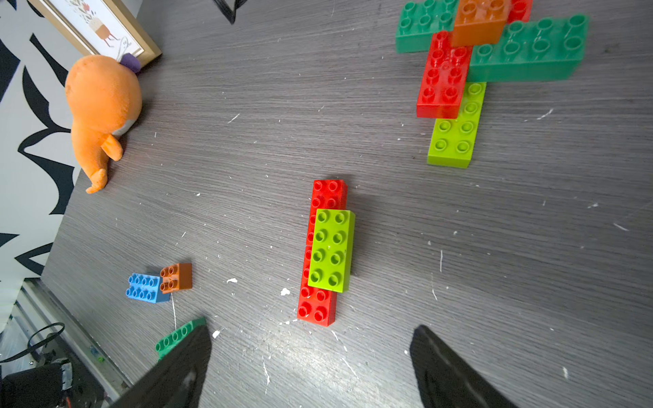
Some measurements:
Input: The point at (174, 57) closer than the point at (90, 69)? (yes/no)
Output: no
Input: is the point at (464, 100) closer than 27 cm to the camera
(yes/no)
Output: yes
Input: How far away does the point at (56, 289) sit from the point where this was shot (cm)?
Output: 47.3 cm
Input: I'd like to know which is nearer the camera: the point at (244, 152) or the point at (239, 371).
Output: the point at (239, 371)
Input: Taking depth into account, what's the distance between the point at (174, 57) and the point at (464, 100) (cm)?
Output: 52.6 cm
